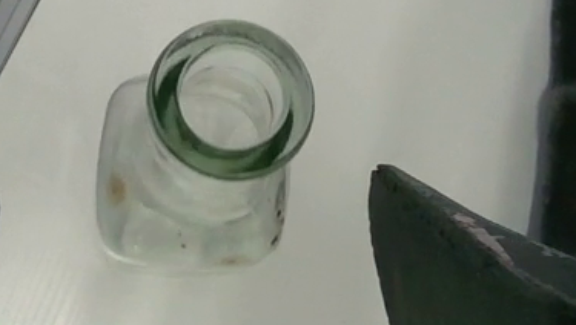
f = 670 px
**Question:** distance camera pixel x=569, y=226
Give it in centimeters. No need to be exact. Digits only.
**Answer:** 38

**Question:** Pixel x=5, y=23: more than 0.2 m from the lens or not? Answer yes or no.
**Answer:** yes

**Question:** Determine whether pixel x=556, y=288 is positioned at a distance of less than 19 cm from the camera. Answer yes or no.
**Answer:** yes

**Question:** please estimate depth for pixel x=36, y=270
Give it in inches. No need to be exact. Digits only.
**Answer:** 14

